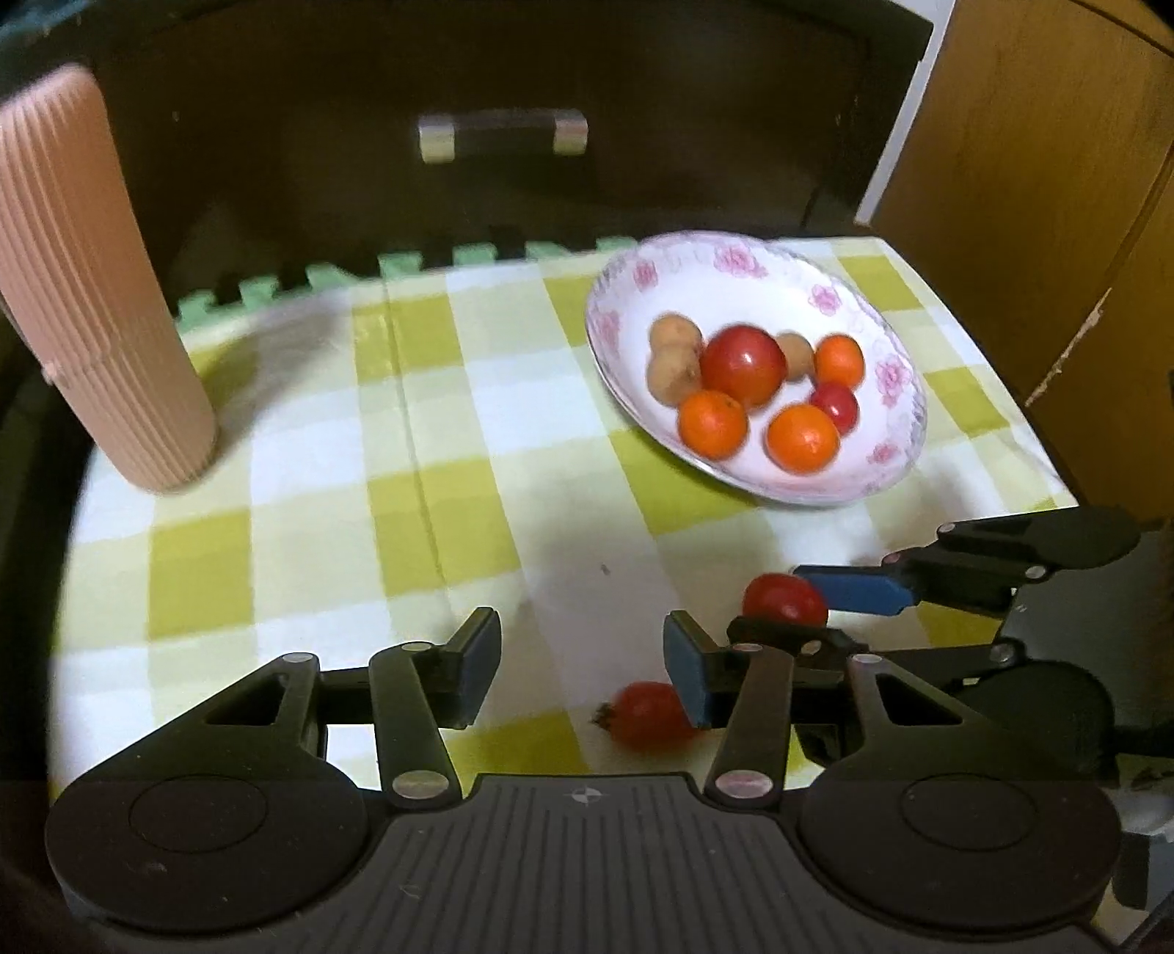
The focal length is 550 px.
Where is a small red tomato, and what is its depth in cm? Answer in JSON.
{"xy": [781, 599], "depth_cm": 19.7}
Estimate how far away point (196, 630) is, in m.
0.18
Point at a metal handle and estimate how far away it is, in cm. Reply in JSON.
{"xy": [502, 137], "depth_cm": 24.4}
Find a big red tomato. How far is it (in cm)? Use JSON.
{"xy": [741, 365], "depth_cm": 23.6}
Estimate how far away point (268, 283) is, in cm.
28.2
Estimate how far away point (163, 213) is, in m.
0.22
